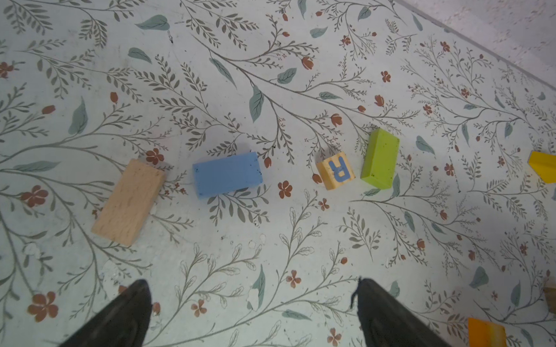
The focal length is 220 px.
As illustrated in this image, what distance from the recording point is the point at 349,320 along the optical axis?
0.225 m

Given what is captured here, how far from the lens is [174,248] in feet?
0.596

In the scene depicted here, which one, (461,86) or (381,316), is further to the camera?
(461,86)

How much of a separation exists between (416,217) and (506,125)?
24.5 cm

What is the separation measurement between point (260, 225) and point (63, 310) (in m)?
0.160

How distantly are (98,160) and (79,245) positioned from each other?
0.065 metres

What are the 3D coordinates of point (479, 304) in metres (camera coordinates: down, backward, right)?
(0.142, -0.286, 0.231)

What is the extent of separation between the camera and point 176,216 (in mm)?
187

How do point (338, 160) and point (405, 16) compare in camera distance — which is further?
point (405, 16)

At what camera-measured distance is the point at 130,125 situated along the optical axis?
7.36 inches

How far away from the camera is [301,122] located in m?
0.251

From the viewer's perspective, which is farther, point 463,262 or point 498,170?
point 498,170

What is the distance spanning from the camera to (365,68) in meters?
0.303

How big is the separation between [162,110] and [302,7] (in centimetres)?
22.2

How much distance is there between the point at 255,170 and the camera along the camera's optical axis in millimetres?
205

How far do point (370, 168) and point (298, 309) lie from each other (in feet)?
0.509

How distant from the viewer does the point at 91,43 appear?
7.39 inches

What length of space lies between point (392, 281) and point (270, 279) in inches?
5.40

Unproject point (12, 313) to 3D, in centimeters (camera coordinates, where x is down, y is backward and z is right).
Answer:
(9.3, -13.7, -18.6)

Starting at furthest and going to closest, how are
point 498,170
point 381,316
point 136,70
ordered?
1. point 498,170
2. point 136,70
3. point 381,316

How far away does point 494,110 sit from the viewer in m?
0.378

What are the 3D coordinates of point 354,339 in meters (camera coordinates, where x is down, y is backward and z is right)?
(0.148, -0.223, 0.071)

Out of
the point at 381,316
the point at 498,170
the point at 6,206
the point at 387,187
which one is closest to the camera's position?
the point at 381,316
